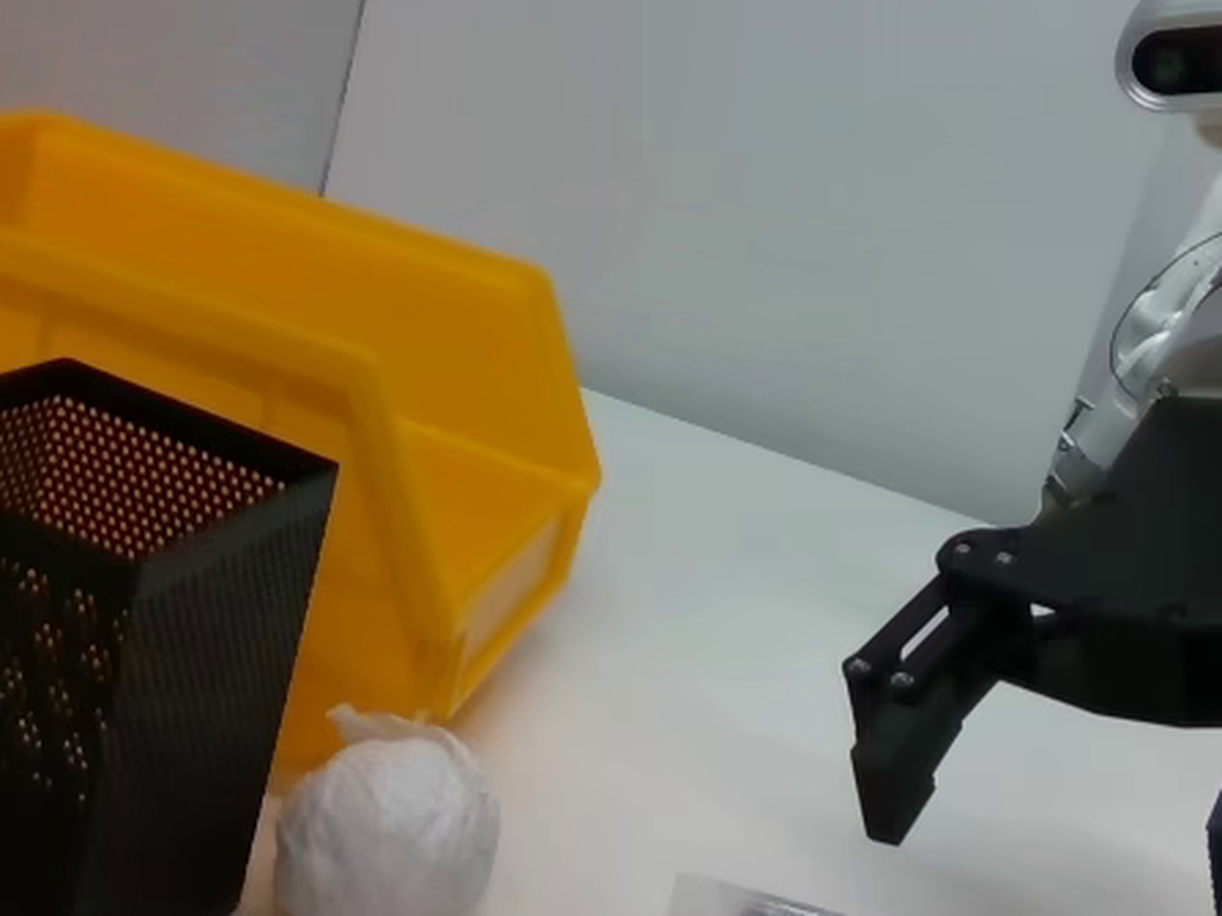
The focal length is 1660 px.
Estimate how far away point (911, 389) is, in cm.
84.4
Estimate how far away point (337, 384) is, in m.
0.396
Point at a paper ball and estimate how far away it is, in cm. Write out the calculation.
Location: (389, 832)
Opposite edges: (283, 812), (490, 864)
Span in the image = √((490 − 283)² + (864 − 812)²) = 213 px
Physical span ≈ 4.8 cm
Distance from the camera = focal length × physical span / span in the image = 1660 × 4.8 / 213 = 37.4 cm
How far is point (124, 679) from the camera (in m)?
0.295
